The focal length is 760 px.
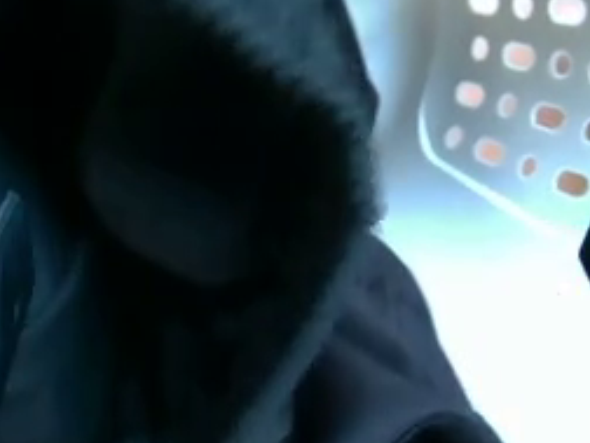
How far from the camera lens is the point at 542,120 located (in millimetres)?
487

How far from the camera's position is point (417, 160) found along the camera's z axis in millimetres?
550

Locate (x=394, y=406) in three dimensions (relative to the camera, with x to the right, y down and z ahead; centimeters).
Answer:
(3.5, 6.5, 26.5)

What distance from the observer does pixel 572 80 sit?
1.545 ft

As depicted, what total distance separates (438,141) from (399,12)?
0.303 ft

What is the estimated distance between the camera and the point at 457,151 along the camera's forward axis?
0.533 m

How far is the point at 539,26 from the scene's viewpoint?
0.481m

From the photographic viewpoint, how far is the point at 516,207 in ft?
1.621

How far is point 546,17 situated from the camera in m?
0.476

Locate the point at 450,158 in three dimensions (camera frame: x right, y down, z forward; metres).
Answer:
(0.107, -0.043, 0.536)

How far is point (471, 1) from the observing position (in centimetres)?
50.7

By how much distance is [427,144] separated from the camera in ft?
1.804

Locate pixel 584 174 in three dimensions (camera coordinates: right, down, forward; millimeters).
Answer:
(173, -27, 465)
